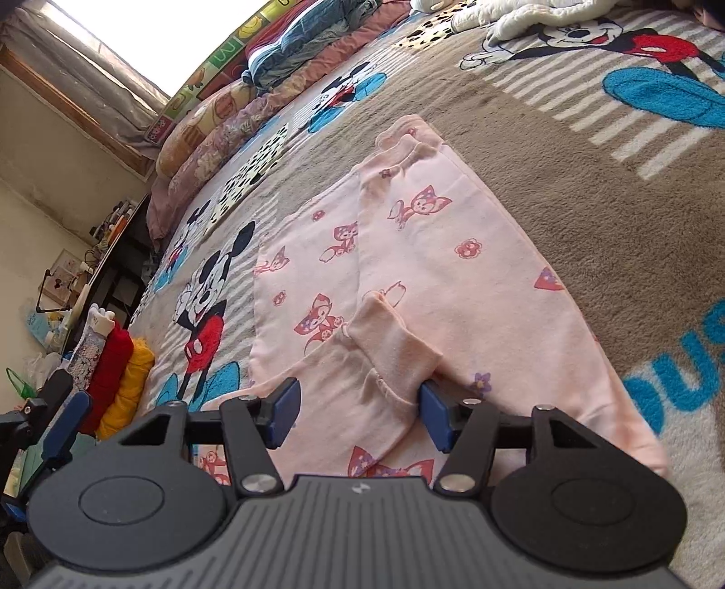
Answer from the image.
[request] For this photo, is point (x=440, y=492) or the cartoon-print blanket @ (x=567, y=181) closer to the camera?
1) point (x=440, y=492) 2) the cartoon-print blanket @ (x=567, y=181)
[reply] 1)
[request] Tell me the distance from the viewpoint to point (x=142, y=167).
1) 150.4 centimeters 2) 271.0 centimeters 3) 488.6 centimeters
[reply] 1)
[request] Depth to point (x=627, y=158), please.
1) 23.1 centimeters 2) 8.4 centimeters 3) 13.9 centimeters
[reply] 3)
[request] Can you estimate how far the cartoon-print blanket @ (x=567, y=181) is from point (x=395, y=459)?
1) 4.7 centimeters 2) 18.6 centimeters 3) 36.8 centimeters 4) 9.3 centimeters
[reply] 2)
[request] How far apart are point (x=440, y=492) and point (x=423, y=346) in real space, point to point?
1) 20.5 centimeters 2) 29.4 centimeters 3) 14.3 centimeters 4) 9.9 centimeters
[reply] 4)
